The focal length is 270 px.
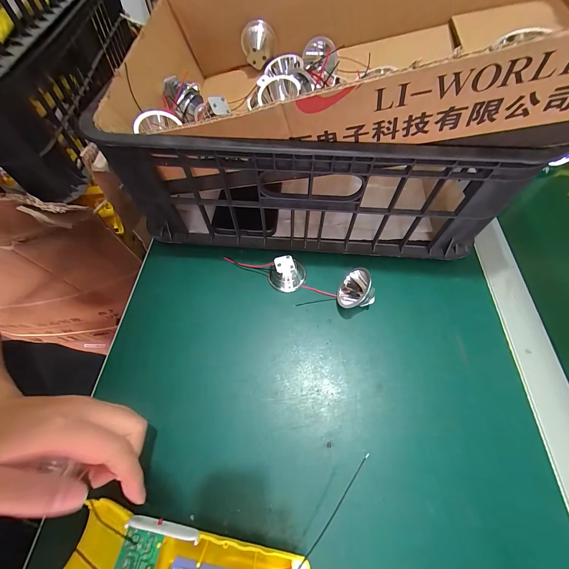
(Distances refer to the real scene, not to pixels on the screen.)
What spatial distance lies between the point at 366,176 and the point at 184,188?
0.18 metres

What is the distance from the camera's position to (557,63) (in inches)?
6.01

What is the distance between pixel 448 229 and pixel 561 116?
115mm

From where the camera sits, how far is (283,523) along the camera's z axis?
207 millimetres

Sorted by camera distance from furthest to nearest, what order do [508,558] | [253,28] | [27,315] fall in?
1. [27,315]
2. [253,28]
3. [508,558]

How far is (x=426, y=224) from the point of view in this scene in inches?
12.49

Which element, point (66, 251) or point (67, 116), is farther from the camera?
point (66, 251)

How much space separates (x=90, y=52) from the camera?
420 millimetres

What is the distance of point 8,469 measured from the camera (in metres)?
0.16

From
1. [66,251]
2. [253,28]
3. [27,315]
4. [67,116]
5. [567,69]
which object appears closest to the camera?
[567,69]

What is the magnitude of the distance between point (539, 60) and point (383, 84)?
0.09 meters

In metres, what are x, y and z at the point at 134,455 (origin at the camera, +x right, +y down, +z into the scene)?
(-0.106, 0.121, 0.188)

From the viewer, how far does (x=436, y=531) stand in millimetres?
203

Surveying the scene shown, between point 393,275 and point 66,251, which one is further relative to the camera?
point 66,251

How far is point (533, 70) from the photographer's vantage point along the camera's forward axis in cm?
15.7

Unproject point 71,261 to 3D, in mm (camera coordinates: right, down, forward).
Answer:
(-354, -39, 443)

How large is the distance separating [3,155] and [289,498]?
1.509 ft

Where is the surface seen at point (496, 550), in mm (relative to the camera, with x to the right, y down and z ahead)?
(158, 198, 199)

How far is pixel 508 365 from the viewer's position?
0.850ft

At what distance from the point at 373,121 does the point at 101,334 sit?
0.76 meters

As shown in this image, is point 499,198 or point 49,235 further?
point 49,235

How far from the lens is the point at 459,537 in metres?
0.20

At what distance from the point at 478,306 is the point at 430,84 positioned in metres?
0.23
